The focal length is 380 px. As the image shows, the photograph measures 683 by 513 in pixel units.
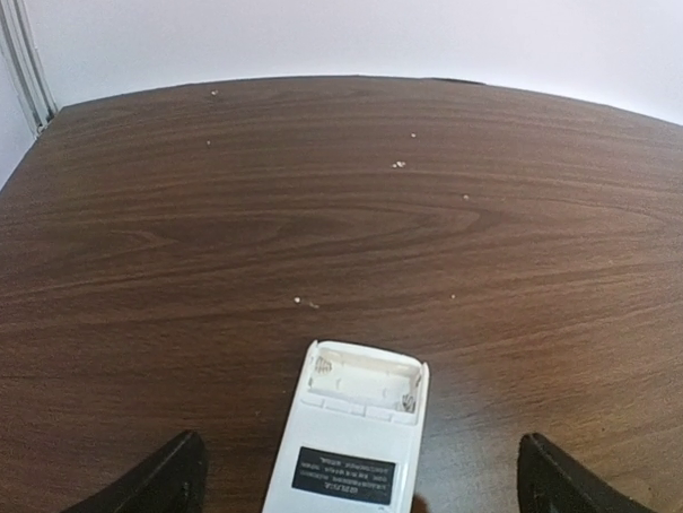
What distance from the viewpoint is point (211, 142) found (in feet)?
0.957

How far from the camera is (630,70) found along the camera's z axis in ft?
1.361

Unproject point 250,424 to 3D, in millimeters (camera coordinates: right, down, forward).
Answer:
(-41, 73, 153)

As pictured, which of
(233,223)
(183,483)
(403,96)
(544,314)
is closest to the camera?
(183,483)

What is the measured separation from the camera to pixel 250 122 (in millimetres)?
313

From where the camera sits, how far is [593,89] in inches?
17.31

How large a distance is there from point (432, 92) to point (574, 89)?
25.1cm

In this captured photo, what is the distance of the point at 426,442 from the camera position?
0.150m

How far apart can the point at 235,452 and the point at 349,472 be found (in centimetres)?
5.2

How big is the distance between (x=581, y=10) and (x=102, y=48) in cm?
59.1

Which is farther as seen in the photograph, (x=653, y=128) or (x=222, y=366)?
(x=653, y=128)

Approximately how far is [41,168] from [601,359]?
0.459 m

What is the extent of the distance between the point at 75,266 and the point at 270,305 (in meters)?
0.135

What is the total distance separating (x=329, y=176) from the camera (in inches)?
10.47

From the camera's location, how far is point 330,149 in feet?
0.947

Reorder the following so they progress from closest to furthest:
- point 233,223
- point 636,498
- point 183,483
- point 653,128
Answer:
point 183,483 → point 636,498 → point 233,223 → point 653,128

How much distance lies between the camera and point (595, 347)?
182 mm

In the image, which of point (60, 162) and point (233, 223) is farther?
point (60, 162)

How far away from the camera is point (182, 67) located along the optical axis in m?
0.374

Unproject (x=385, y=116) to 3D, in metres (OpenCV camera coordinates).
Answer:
(0.040, -0.127, 0.330)

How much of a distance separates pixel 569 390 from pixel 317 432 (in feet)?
0.435

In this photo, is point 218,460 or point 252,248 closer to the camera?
point 218,460

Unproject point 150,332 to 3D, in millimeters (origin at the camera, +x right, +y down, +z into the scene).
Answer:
(-99, 39, 178)
